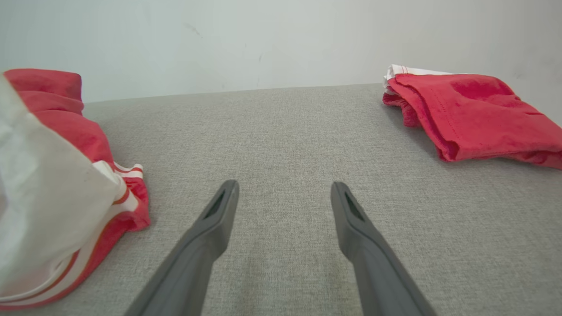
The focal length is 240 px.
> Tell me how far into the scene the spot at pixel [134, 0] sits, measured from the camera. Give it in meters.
About 0.553 m.
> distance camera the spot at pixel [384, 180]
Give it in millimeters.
About 198 mm.
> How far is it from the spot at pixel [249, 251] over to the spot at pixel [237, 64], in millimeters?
About 588 mm.
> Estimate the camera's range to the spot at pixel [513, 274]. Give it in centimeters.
About 13.8 cm.
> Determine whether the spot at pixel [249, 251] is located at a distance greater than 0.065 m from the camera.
Yes.
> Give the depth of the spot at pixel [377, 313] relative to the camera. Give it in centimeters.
About 6.3 cm.
